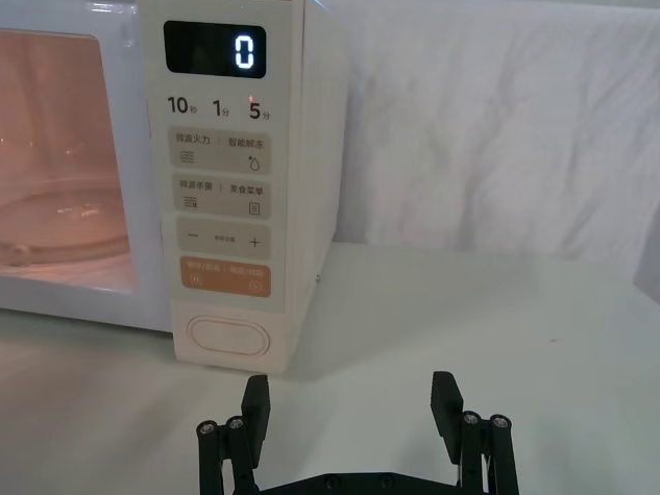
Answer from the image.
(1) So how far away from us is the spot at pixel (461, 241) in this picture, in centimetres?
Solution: 60.5 cm
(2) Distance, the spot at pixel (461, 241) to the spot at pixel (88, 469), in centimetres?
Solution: 51.8 cm
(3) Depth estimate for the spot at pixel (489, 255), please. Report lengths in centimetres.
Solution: 53.2 cm
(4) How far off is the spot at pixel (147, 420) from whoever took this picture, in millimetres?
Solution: 259 mm
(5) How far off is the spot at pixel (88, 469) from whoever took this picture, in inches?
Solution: 8.9 in
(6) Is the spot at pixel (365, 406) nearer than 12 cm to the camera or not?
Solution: nope
